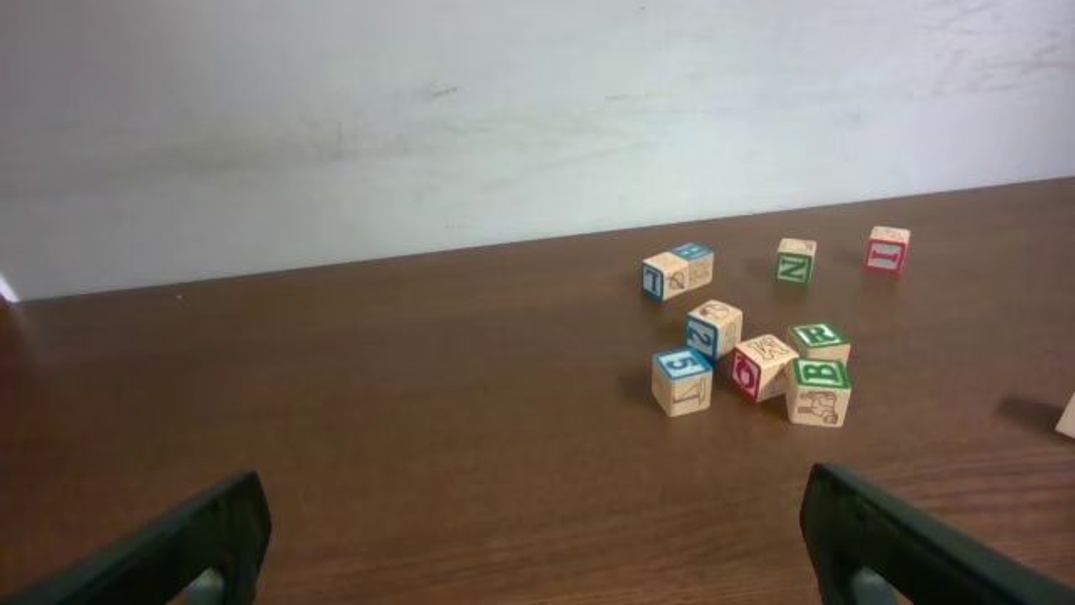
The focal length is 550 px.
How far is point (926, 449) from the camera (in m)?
0.32
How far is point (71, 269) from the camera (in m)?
0.61
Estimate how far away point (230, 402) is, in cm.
41.3
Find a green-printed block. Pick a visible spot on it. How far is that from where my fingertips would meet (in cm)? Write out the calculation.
Where the fingertips would meet: pixel (533, 496), depth ≈ 9.5 cm
Green-printed block: pixel (818, 372), depth ≈ 33.9 cm
Forward = object depth − fingertip depth = 33.9 − 9.5 = 24.4 cm
Right of the fingertips ≈ 17.6 cm
Down from the fingertips ≈ 0.9 cm
Distance = √(forward² + right² + down²) = √(24.4² + 17.6² + 0.9²) = 30.1 cm
